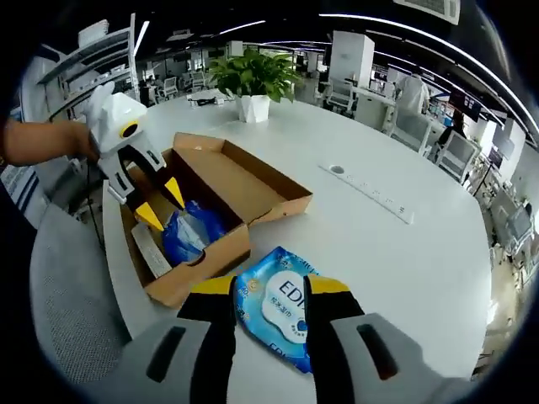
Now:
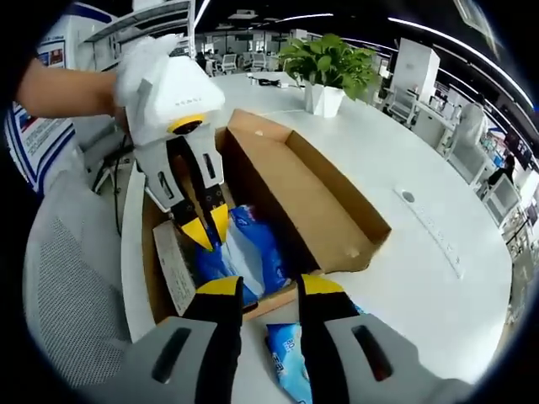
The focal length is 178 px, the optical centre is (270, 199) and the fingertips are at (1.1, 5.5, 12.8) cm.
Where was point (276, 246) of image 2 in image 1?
[218, 222]
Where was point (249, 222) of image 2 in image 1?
[197, 210]
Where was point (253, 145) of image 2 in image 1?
[193, 157]
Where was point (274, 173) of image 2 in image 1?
[210, 173]
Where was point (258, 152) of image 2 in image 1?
[198, 161]
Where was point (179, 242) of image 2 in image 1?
[151, 234]
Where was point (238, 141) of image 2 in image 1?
[182, 157]
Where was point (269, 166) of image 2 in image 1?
[207, 169]
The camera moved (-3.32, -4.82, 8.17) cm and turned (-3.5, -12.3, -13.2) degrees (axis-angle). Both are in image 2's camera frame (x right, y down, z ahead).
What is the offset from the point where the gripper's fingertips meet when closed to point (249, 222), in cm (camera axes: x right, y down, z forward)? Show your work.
In image 1: (197, 210)
Lens distortion: small
With the camera's turn undone = (197, 210) rotated by (3.5, 12.3, 13.2) degrees = (239, 187)
Parallax in y = 187 - 222 = -35 px
Pixels from centre = 187 - 199 = -12 px
Depth = (focal length * move down - pixels from centre * move ahead) / parallax = (178 * (-4.82) - (-12) * 8.17) / (-35) = (-857.96 - (-98.04)) / (-35) = -759.92 / (-35) = 21.7 cm
Right of the camera = (x - centre x) * depth / focal length = (249 - 270) * 21.7 / 178 = -2.6 cm
Down from the camera = (y - centre y) * depth / focal length = (222 - 199) * 21.7 / 178 = 2.8 cm
Offset = (right, down, depth) - fingertips = (-2.6, 2.8, 21.7) - (1.1, 5.5, 12.8) = (-3.7, -2.7, 8.9) cm
Between the fingers? no
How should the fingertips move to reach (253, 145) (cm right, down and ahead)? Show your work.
In image 1: (193, 157)
Lens distortion: small
With the camera's turn undone = (193, 157) rotated by (3.5, 12.3, 13.2) degrees = (246, 137)
Parallax in y = 137 - 145 = -8 px, too small to triangulate
Estimated depth ~ 29.0 cm
Right of the camera ~ -2.9 cm
Down from the camera ~ -9.1 cm
Offset = (right, down, depth) - fingertips = (-2.9, -9.1, 29.0) - (1.1, 5.5, 12.8) = (-4.0, -14.6, 16.2) cm
Between the fingers? no
